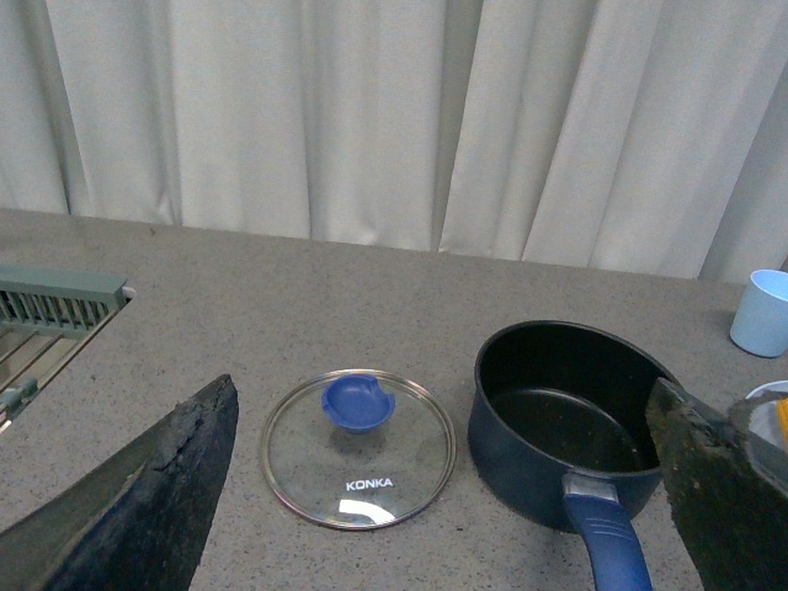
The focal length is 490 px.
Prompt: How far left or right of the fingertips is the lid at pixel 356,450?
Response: 4.1cm to the left

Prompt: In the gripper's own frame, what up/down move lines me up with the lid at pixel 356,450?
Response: 25.1cm down

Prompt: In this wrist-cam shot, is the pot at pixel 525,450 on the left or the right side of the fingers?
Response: right

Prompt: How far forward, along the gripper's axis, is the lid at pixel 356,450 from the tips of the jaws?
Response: around 22.2cm

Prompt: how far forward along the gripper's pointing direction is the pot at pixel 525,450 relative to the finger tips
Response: around 15.8cm

